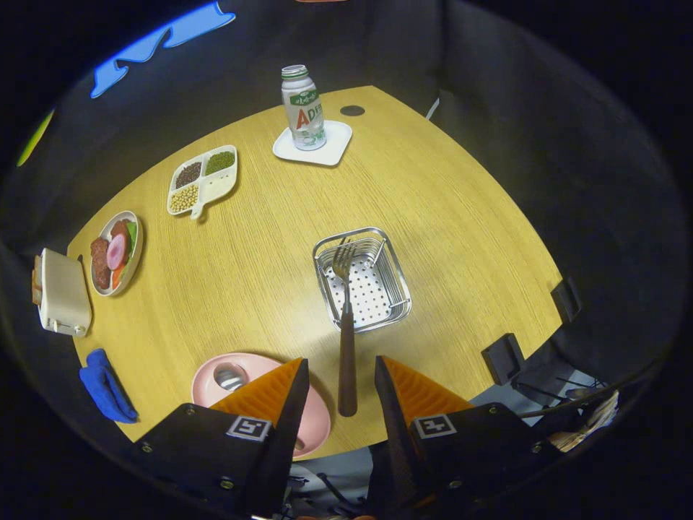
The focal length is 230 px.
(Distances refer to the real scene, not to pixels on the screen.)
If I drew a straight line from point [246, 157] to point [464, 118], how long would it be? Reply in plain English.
The estimated distance from point [464, 118] to point [246, 157] is 699 millimetres.
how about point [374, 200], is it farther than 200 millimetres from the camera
Yes.
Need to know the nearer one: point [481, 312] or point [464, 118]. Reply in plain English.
Between point [481, 312] and point [464, 118], the lens is nearest to point [481, 312].
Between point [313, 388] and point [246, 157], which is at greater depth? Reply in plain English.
From the camera's viewpoint, the farther of point [313, 388] and point [246, 157] is point [246, 157].
